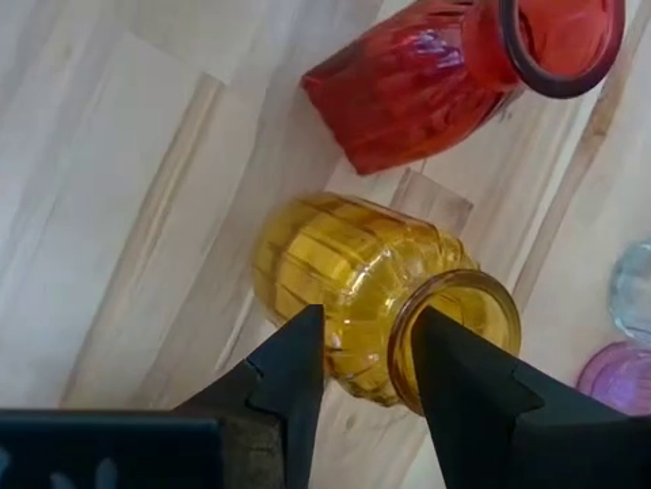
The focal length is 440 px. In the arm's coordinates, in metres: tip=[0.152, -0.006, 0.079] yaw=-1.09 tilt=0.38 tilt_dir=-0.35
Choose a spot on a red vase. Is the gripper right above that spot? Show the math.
Red vase: pixel (414, 86)
Spot straight below the gripper: (373, 325)
Offset right in the image ≈ 0.022 m
Offset up in the image ≈ 0.066 m
Image right, in the arm's axes = (cos(yaw), sin(yaw)) = (cos(-1.09), sin(-1.09)) = (0.462, -0.887)
Image up, in the arm's axes = (-sin(yaw), cos(yaw)) = (0.887, 0.462)
Move = offset right × image right + offset up × image up = 0.022 × (0.462, -0.887) + 0.066 × (0.887, 0.462) = (0.069, 0.011) m
New position = tip + move = (0.152, -0.006) + (0.069, 0.011) = (0.221, 0.005) m
Distance to move = √(0.069² + 0.011²) = 0.070 m
Lined up (within 0.02 m)? 0.070 ≥ 0.02, so no
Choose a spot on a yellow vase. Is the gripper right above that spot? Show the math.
Yellow vase: pixel (356, 258)
Spot straight below the gripper: (373, 325)
Offset right in the image ≈ -0.001 m
Offset up in the image ≈ 0.016 m
Image right, in the arm's axes = (cos(yaw), sin(yaw)) = (cos(-1.09), sin(-1.09)) = (0.462, -0.887)
Image up, in the arm's axes = (-sin(yaw), cos(yaw)) = (0.887, 0.462)
Move = offset right × image right + offset up × image up = -0.001 × (0.462, -0.887) + 0.016 × (0.887, 0.462) = (0.014, 0.008) m
New position = tip + move = (0.152, -0.006) + (0.014, 0.008) = (0.166, 0.002) m
Distance to move = √(0.014² + 0.008²) = 0.016 m
Lined up (within 0.02 m)? 0.016 < 0.02, so yes
